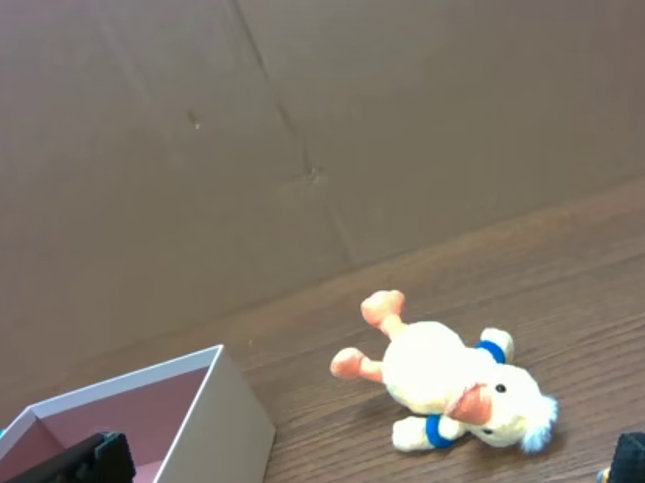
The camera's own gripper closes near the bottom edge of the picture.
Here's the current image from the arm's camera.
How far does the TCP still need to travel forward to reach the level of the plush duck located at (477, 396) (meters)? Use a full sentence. The plush duck located at (477, 396) lies ahead of the gripper tips, along the gripper axis, by 0.171 m.
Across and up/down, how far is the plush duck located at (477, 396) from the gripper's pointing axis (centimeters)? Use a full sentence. Aligning the claw with the plush duck located at (477, 396) in the end effector's frame takes 6.6 cm to the right and 11.7 cm down.
